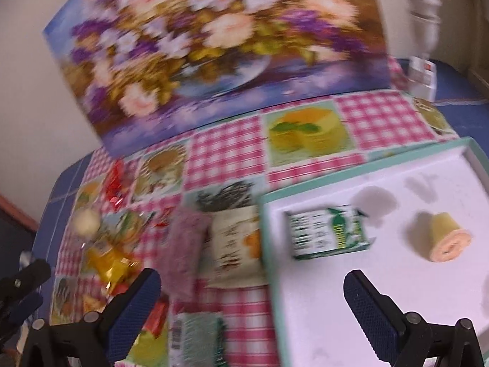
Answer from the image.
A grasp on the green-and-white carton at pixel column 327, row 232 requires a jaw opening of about 4.3 centimetres.
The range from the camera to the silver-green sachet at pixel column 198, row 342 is 16.9 centimetres.
